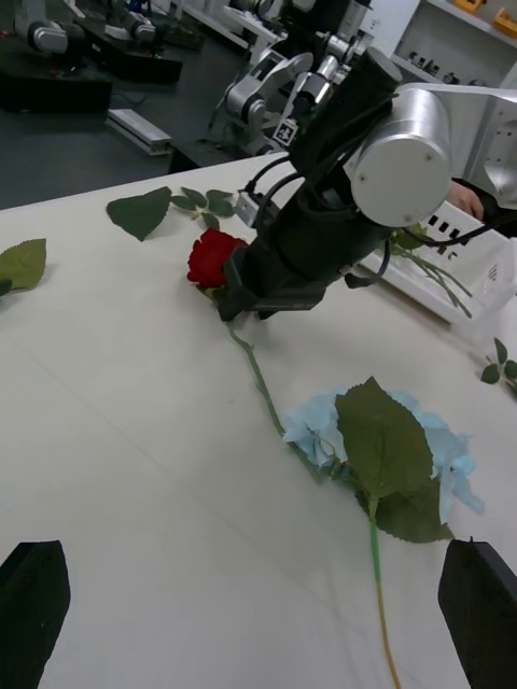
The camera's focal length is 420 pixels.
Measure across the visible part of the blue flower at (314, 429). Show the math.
Actual span ≈ 6.5 cm
Endpoints: (314, 464), (315, 395)
Span in pixels = sqrt((315 - 314)^2 + (464 - 395)^2) = 69 px
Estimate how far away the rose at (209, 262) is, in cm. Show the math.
Actual span ≈ 6.9 cm
Endpoints: (198, 284), (226, 233)
Span in pixels = sqrt((226 - 198)^2 + (284 - 233)^2) = 58 px
Distance = focal length * actual span / span in pixels = 420 * 6.9 / 58 = 50.0 cm
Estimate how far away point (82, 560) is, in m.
0.268
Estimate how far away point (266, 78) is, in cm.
192.6
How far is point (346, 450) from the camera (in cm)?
33.8
